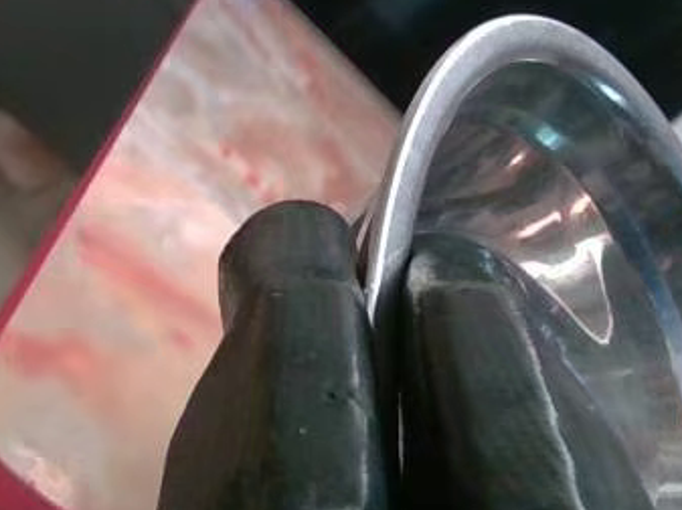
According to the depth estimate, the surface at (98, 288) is 30.9 centimeters from the camera.
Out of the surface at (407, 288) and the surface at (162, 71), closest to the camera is the surface at (407, 288).
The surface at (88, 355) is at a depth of 28.1 centimeters.
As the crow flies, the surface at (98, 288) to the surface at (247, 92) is 34.7 centimeters.
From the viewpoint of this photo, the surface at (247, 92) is 62.6 centimeters away.
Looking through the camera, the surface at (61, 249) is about 30.6 centimeters away.
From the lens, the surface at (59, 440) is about 24.8 centimeters away.
